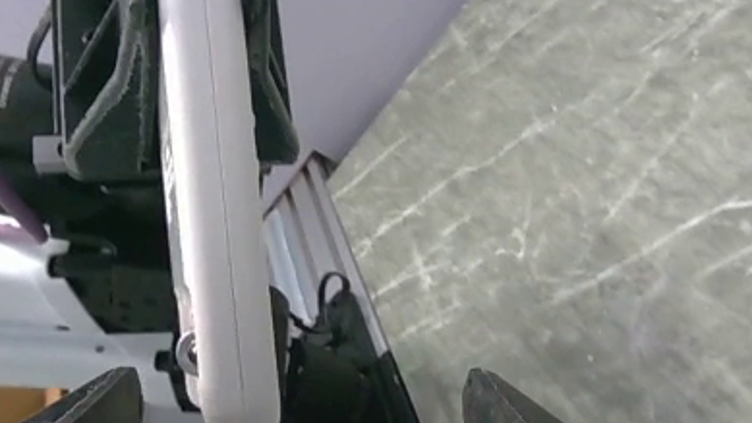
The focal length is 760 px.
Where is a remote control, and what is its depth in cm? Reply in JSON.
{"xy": [207, 122], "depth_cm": 14.7}
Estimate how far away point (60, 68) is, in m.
0.22
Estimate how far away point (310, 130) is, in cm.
72.9
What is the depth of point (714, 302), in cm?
35.7
